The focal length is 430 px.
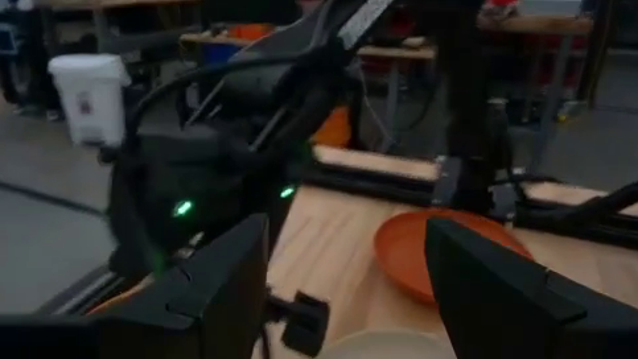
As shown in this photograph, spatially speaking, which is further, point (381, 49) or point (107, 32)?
point (107, 32)

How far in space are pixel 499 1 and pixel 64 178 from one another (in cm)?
299.4

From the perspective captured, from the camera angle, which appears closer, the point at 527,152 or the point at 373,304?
the point at 373,304

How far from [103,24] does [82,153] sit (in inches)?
41.52

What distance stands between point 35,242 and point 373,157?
197.7 centimetres

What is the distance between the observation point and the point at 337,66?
304mm

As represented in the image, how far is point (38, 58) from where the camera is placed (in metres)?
3.469

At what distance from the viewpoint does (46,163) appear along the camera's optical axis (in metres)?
2.935

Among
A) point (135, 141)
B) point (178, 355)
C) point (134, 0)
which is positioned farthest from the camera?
point (134, 0)

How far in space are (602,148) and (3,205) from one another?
3.896 metres

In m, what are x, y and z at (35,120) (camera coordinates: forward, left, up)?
(3.721, 2.523, 0.523)

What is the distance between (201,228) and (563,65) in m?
2.615

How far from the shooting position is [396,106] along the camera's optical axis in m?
3.187

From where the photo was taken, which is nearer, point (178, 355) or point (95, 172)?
point (178, 355)

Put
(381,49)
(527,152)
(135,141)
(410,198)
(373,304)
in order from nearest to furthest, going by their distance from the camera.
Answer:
(135,141)
(373,304)
(410,198)
(381,49)
(527,152)

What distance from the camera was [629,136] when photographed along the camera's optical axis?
127.98 inches

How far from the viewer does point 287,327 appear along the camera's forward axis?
33.5cm

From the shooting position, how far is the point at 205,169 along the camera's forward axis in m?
0.253

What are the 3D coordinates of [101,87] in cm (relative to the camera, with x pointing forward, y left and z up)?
(305.7, 158.8, 67.0)

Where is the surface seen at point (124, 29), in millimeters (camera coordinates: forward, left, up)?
(3622, 1684, 1300)

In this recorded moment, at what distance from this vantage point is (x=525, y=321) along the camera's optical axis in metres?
0.067

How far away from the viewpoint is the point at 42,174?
2.765 metres

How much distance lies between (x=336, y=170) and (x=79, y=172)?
8.499 ft
